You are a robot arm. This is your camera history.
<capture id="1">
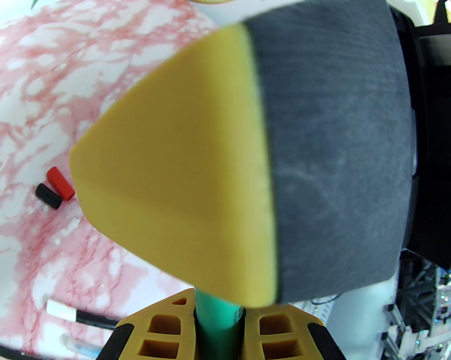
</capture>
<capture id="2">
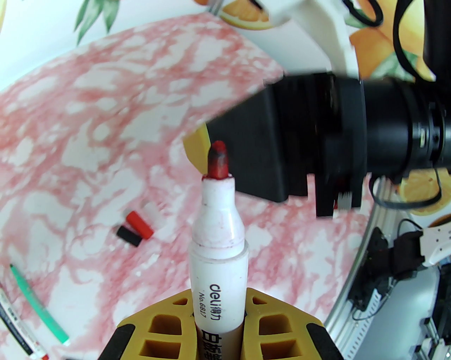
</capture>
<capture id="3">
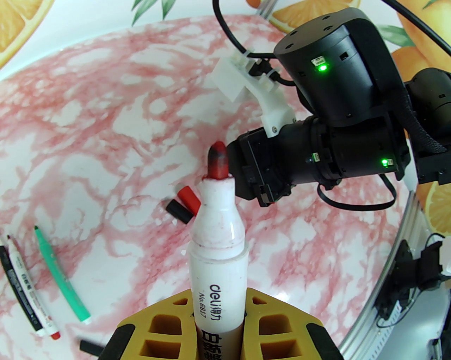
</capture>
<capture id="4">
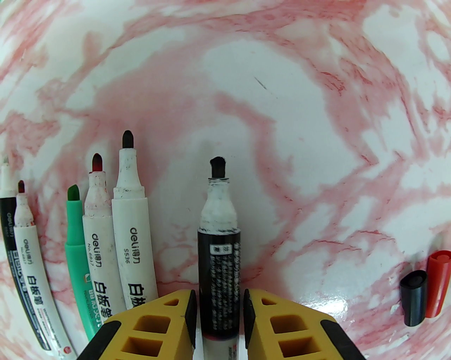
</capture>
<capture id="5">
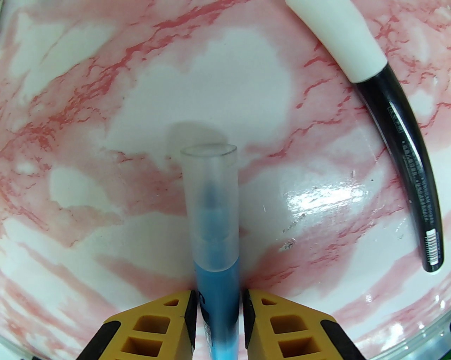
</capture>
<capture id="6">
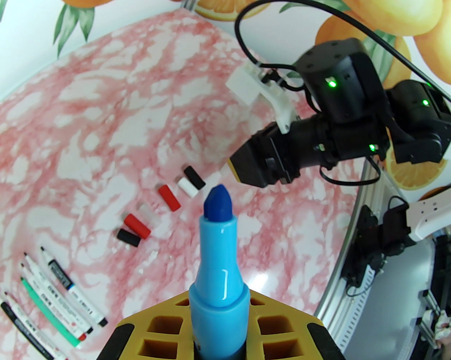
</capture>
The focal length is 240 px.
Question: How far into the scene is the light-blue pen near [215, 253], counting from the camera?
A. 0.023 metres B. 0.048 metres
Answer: B.

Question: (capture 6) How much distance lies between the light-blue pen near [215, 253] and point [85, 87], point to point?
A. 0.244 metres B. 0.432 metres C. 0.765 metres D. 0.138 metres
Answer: B.

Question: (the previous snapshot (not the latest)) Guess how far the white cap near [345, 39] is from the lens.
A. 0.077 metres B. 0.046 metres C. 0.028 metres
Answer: B.

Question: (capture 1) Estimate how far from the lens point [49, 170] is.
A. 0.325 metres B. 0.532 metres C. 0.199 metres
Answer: C.

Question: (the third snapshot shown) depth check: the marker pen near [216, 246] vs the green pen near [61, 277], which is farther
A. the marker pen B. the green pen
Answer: B.

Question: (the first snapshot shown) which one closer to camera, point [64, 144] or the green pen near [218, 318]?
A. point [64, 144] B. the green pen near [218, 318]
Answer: B.

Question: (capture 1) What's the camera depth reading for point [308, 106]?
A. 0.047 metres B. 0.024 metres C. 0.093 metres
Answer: B.

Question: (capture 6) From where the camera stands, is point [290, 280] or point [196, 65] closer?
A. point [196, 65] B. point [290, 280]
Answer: B.

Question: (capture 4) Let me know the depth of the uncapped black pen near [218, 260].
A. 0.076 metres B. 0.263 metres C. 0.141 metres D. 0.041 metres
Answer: A.

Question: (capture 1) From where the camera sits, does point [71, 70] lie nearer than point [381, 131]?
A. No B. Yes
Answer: A.

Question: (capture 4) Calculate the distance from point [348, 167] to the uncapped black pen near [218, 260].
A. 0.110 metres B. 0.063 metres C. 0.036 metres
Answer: B.

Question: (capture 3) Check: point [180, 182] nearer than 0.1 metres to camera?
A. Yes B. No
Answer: B.

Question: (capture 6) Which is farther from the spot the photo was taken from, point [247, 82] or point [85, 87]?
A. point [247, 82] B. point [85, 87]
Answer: B.

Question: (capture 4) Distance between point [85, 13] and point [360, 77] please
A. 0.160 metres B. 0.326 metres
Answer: A.

